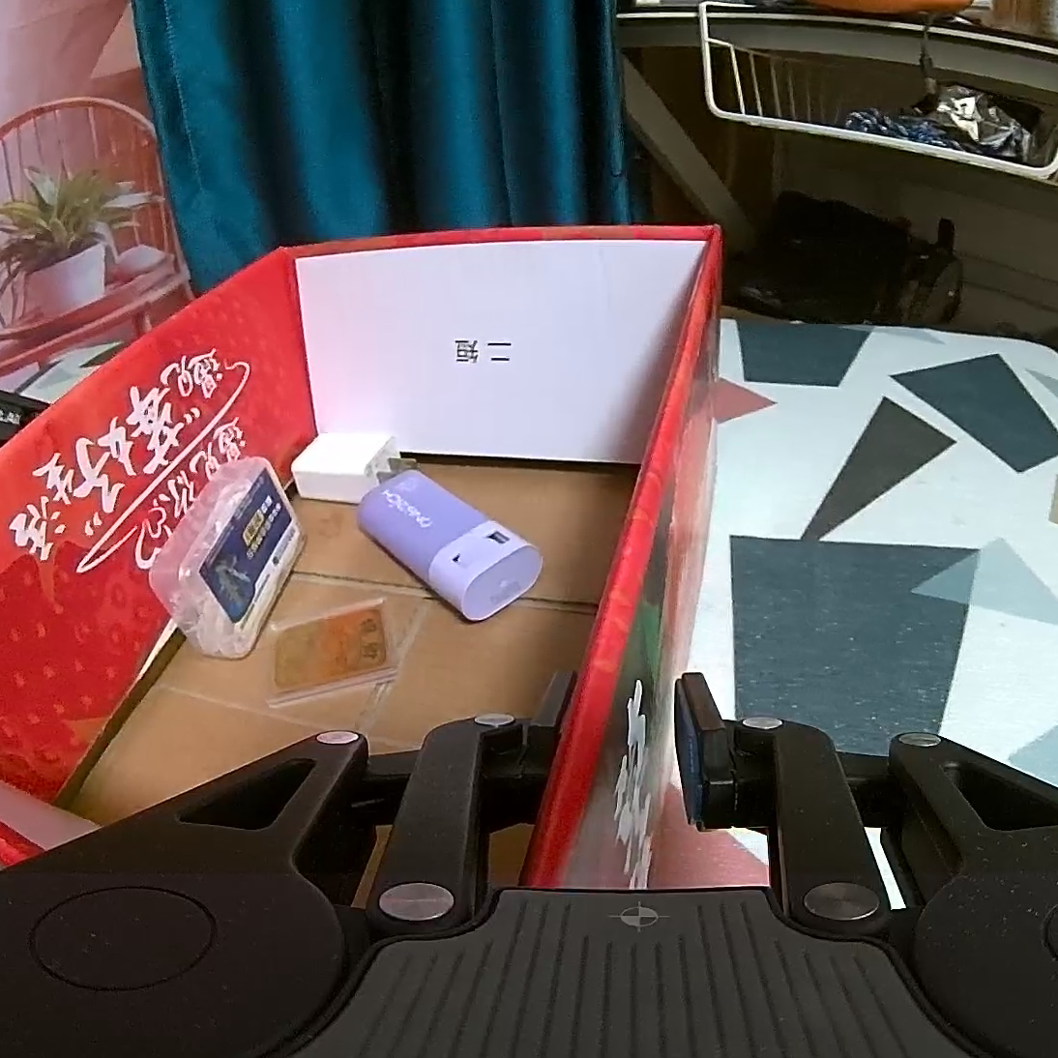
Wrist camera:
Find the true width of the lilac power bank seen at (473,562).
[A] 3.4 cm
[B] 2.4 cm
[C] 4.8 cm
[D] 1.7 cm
A
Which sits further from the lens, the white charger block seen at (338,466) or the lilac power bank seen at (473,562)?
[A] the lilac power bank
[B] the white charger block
B
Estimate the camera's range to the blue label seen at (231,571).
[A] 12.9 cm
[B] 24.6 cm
B
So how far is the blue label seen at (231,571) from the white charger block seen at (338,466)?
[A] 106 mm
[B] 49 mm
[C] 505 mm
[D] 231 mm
A
